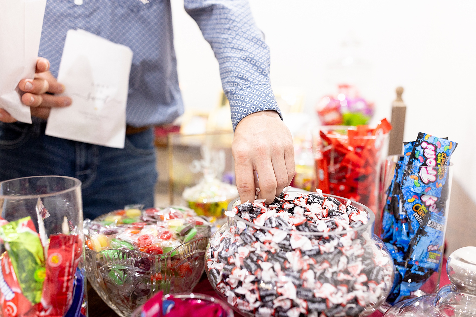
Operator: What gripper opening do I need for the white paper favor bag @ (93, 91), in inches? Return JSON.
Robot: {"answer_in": 4.7}
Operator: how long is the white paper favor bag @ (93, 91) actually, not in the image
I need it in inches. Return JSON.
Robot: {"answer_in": 8.2}
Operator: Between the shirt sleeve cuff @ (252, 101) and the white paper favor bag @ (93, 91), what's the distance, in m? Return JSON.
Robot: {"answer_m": 0.383}
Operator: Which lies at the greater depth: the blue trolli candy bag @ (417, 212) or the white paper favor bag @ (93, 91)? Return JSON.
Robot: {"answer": "white paper favor bag"}
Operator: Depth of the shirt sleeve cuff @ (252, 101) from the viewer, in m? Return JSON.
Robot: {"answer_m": 0.598}
